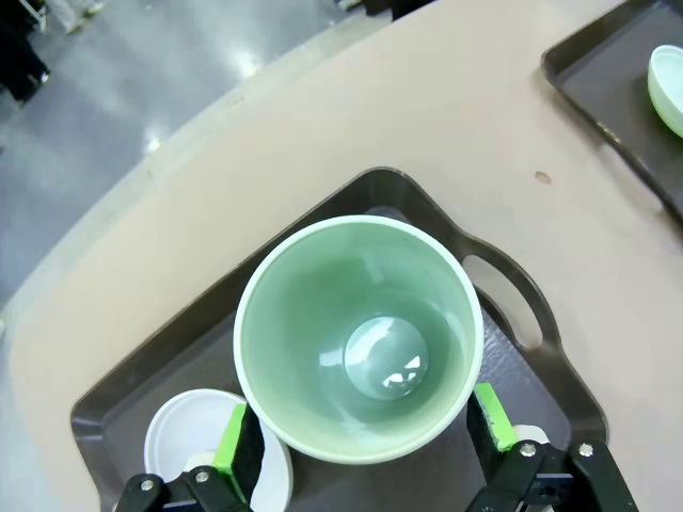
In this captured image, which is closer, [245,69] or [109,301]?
[109,301]

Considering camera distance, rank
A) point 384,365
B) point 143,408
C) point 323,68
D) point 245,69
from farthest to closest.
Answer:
point 245,69, point 323,68, point 143,408, point 384,365

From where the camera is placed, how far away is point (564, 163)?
0.317 m

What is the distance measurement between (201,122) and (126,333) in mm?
1354

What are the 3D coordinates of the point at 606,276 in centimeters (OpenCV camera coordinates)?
(23.9, 1.1, 28.3)

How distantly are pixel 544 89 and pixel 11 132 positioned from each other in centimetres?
255.3

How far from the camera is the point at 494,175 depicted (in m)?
0.319

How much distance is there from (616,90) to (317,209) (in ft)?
1.146

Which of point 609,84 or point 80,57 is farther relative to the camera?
point 80,57

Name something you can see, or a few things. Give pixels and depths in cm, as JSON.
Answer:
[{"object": "white bowl", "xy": [183, 437], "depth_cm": 25.8}, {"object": "tumbler", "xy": [358, 336], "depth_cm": 21.7}]

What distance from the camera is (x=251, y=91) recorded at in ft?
4.783

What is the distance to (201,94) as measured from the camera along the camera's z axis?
4.893 feet

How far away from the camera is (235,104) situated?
144.7cm

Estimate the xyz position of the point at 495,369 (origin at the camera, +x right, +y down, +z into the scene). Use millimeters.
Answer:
(119, 78, 264)

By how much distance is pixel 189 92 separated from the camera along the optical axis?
150.3 centimetres

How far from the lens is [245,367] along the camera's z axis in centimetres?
12.7

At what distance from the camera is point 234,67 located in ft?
4.990

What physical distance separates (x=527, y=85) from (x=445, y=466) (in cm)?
37.2
